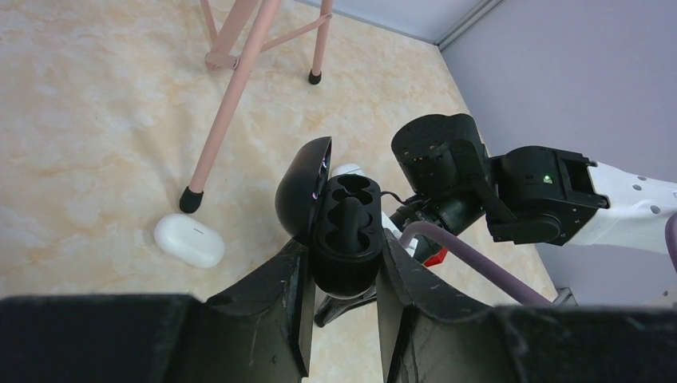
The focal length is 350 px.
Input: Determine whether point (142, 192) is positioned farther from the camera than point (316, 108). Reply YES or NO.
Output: NO
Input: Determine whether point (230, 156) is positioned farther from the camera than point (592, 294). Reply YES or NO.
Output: NO
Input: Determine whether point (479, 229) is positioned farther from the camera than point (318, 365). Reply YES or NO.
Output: YES
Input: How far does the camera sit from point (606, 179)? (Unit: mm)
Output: 294 millimeters
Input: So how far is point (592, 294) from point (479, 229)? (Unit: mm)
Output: 375 millimeters
